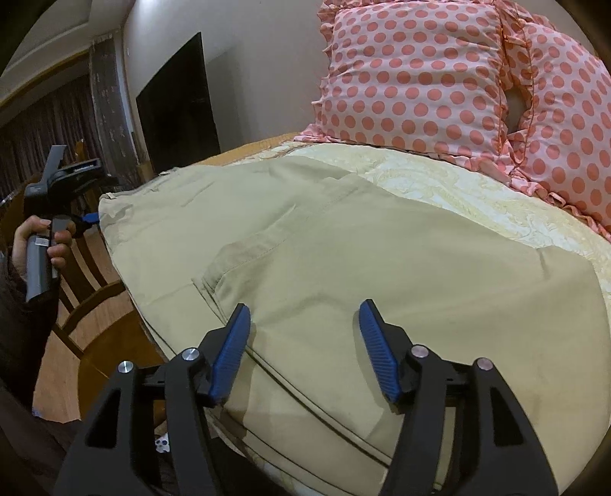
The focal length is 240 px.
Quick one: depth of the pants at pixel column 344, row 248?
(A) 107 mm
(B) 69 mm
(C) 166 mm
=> C
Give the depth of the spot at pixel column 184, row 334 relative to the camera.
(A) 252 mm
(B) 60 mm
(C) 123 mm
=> C
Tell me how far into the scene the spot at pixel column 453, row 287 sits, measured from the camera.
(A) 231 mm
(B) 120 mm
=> B
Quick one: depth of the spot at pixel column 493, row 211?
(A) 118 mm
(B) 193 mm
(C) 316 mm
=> B
